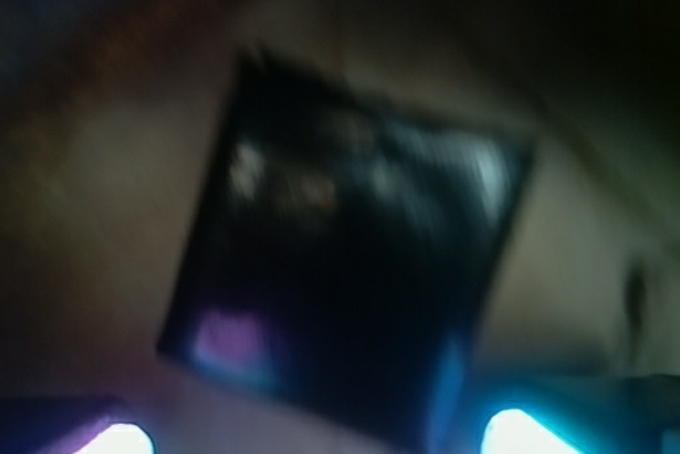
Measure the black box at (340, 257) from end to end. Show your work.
Physical size: about 6.0 cm
Opposite edges: (294, 403), (388, 107)
Size in the image = sqrt((388 - 294)^2 + (403 - 107)^2) = 311 px
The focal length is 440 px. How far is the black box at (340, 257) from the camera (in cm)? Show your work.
Depth = focal length * physical size / size in the image = 440 * 6.0 / 311 = 8.5 cm
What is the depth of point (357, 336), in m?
0.084
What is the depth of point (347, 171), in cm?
8.2
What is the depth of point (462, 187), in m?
0.079
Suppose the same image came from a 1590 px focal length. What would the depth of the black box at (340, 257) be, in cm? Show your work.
Depth = focal length * physical size / size in the image = 1590 * 6.0 / 311 = 30.7 cm
